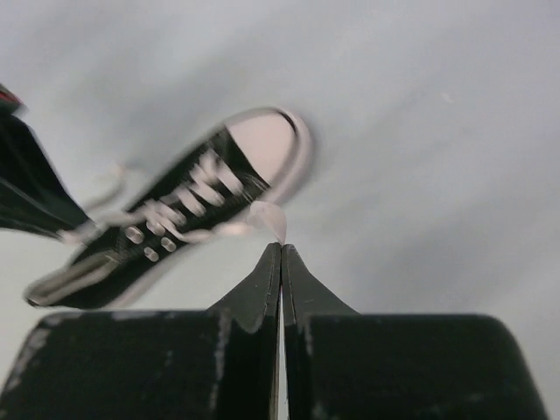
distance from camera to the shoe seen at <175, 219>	25.6 centimeters
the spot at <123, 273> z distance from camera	27.3 centimeters
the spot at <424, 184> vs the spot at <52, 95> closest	the spot at <424, 184>
